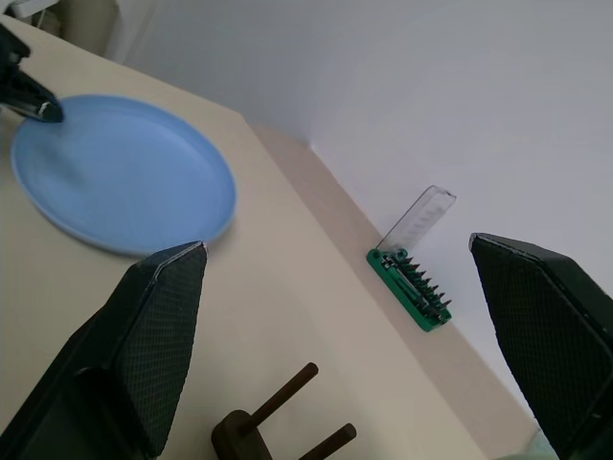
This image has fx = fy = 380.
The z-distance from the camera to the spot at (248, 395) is 278 mm.
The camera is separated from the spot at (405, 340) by 495 mm.
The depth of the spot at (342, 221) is 658 mm.
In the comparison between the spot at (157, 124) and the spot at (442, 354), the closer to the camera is the spot at (157, 124).
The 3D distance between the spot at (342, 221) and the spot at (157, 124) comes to 340 mm.
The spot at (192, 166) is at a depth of 439 mm.
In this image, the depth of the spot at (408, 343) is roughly 493 mm.
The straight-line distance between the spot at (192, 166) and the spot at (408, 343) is 353 mm.
